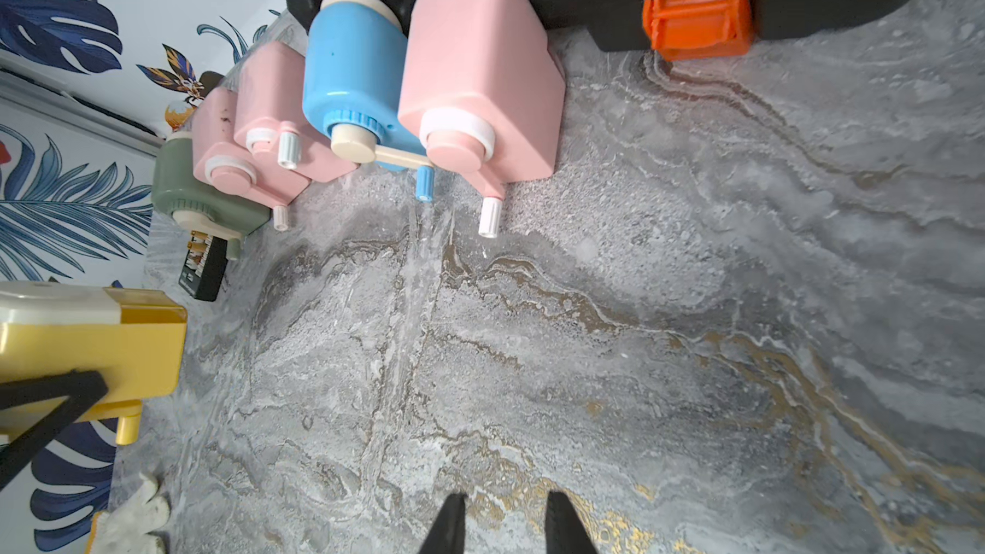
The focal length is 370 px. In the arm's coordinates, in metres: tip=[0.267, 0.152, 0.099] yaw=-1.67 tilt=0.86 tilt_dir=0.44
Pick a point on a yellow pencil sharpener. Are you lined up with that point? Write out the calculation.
Yellow pencil sharpener: pixel (103, 348)
Spot straight below the gripper: (612, 466)
Gap right in the picture ≈ -0.288 m
Gap up in the picture ≈ 0.057 m
Picture right, in the arm's axes = (cos(yaw), sin(yaw)) = (cos(-1.67), sin(-1.67)) = (-0.099, -0.995)
Picture up, in the arm's axes = (-sin(yaw), cos(yaw)) = (0.995, -0.099)
Move = gap right × picture right + gap up × picture up = -0.288 × (-0.099, -0.995) + 0.057 × (0.995, -0.099) = (0.085, 0.281) m
Target = tip + move = (0.267, 0.152) + (0.085, 0.281) = (0.352, 0.433) m
Length of the move = √(0.085² + 0.281²) = 0.294 m
Lined up (within 0.02 m)? 0.294 ≥ 0.02, so no
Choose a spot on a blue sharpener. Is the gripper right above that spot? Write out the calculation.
Blue sharpener: pixel (352, 70)
Spot straight below the gripper: (612, 466)
Gap right in the picture ≈ -0.108 m
Gap up in the picture ≈ 0.193 m
Picture right, in the arm's axes = (cos(yaw), sin(yaw)) = (cos(-1.67), sin(-1.67)) = (-0.099, -0.995)
Picture up, in the arm's axes = (-sin(yaw), cos(yaw)) = (0.995, -0.099)
Move = gap right × picture right + gap up × picture up = -0.108 × (-0.099, -0.995) + 0.193 × (0.995, -0.099) = (0.203, 0.088) m
Target = tip + move = (0.267, 0.152) + (0.203, 0.088) = (0.470, 0.240) m
Length of the move = √(0.203² + 0.088²) = 0.221 m
Lined up (within 0.02 m)? 0.221 ≥ 0.02, so no
